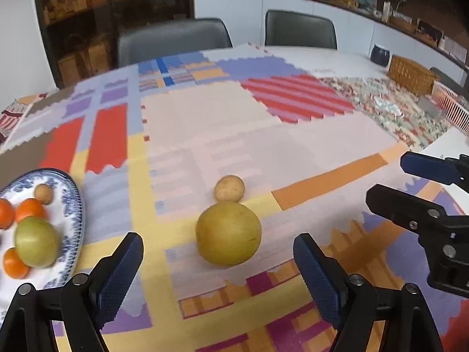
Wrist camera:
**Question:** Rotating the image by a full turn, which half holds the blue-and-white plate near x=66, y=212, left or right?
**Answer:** Left

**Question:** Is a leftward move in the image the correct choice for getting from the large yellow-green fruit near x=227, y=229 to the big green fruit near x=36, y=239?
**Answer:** Yes

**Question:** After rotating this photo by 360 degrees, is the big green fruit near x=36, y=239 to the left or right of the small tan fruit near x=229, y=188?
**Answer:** Left

